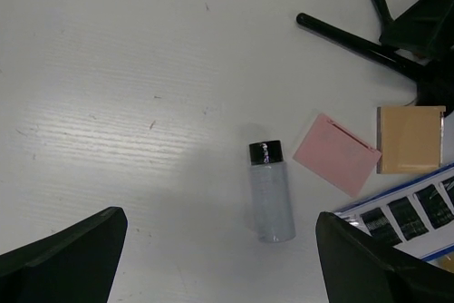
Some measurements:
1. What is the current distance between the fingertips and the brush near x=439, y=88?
It's 31.4 cm.
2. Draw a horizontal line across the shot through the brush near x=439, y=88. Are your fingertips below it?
Yes.
